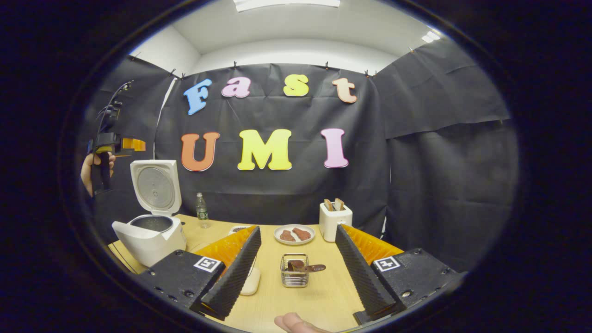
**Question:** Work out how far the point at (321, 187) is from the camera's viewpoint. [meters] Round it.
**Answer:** 0.94 m from the camera.

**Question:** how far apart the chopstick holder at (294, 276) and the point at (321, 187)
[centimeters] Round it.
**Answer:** They're about 70 cm apart.

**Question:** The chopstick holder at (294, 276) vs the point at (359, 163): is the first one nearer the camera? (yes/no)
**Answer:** yes

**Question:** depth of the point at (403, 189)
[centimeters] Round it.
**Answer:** It's 80 cm away.

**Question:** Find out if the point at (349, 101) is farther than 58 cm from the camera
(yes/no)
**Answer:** yes

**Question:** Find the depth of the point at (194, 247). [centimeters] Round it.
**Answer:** 43 cm from the camera.

